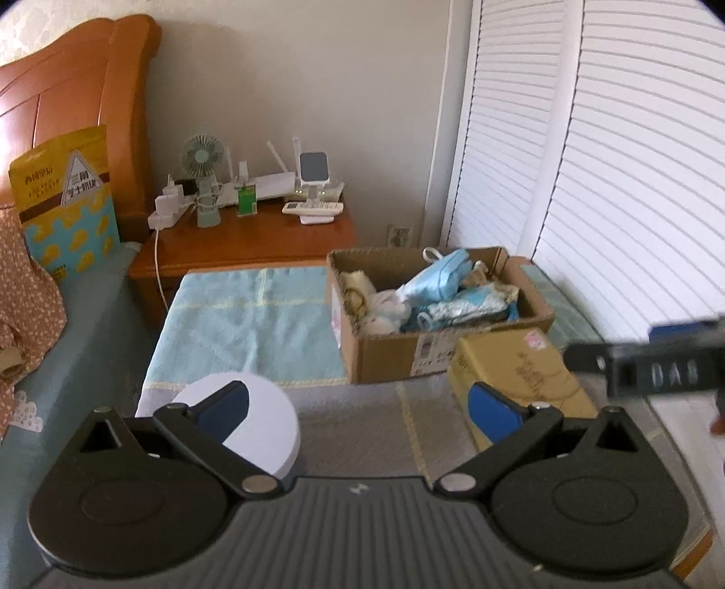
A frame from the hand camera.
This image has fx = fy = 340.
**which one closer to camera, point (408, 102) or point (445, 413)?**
point (445, 413)

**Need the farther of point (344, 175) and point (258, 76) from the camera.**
point (344, 175)

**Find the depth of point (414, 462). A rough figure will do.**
26cm

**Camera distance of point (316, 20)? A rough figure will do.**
65cm

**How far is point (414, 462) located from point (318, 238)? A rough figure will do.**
51cm

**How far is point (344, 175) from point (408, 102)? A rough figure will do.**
29cm

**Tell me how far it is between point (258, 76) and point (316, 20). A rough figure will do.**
22cm

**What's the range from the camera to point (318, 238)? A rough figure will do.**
67cm

